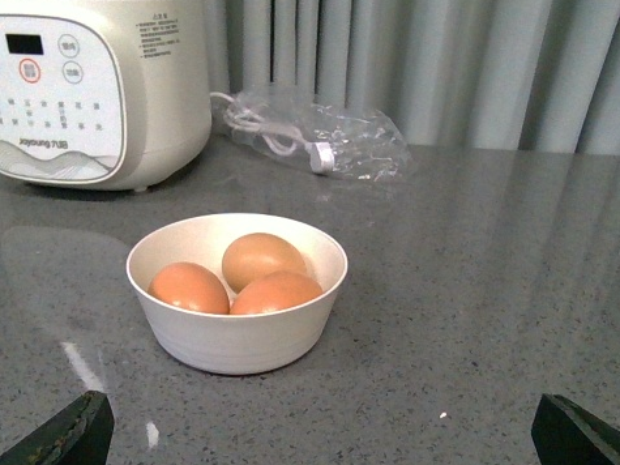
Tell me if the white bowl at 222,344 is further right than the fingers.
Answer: no
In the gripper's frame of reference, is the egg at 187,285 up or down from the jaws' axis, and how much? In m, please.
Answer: 0.063 m down
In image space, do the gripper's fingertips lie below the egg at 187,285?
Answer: yes
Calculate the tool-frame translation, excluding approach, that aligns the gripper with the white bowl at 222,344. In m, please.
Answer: 0.032 m left, 0.077 m down
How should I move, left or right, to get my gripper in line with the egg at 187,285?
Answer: left
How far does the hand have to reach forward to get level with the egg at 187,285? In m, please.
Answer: 0.160 m
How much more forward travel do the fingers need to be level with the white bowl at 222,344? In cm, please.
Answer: 12.8 cm
